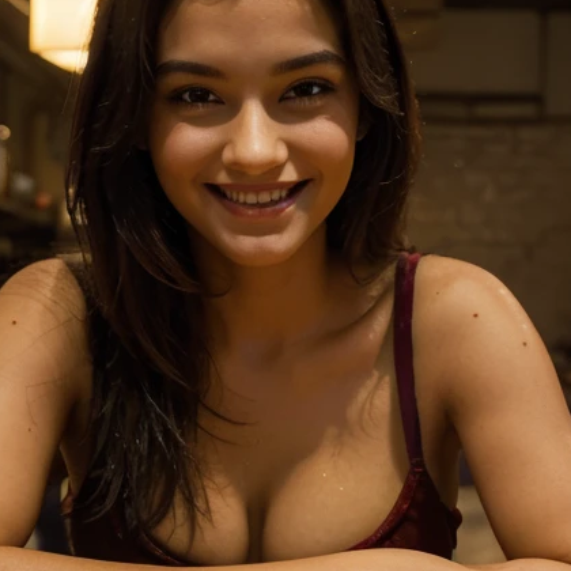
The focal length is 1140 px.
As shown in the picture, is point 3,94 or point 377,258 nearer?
point 377,258

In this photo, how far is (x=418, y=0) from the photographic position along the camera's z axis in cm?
798

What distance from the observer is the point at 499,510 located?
4.29 ft

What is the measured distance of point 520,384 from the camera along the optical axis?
54.0 inches

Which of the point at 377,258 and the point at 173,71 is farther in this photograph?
the point at 377,258

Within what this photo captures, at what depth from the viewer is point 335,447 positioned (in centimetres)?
147

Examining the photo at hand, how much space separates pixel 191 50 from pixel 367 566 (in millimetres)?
595

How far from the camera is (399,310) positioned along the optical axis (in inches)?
59.7

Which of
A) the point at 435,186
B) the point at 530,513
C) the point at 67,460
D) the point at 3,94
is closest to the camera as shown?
the point at 530,513

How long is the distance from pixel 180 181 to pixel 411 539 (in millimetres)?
527

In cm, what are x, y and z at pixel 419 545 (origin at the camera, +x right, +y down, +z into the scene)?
(17, 33, 142)

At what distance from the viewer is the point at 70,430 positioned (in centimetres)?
153

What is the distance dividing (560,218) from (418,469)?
10296mm

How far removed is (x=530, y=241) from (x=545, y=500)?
10334 millimetres

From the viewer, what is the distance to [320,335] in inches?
60.9

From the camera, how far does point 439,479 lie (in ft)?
5.13

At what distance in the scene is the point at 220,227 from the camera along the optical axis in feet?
4.31

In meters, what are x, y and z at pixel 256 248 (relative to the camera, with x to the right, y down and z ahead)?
(-0.03, -0.04, 1.31)

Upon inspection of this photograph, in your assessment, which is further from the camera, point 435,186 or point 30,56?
point 435,186

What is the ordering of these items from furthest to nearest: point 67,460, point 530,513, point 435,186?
point 435,186 > point 67,460 > point 530,513

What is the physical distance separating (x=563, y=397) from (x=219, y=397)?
0.45m

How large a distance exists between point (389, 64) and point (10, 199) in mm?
7393

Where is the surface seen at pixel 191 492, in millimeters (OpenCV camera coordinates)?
(-117, 257, 1401)
